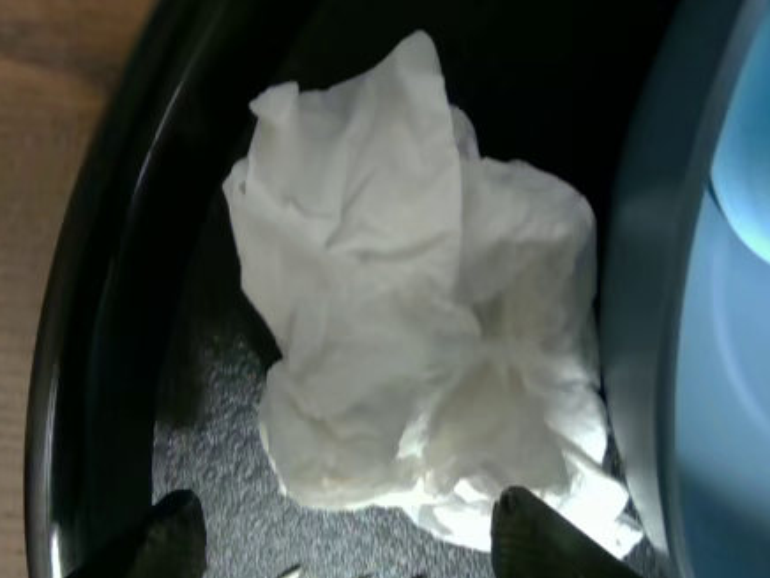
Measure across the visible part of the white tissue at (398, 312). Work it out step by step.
Actual span ≈ 5.2 cm
Edge pixels: (273, 331), (594, 283)
Apparent span = √((594 − 273)² + (331 − 283)²) = 325 px
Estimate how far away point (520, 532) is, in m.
0.08
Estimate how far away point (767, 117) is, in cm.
8.6
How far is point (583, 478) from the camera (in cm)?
9.6
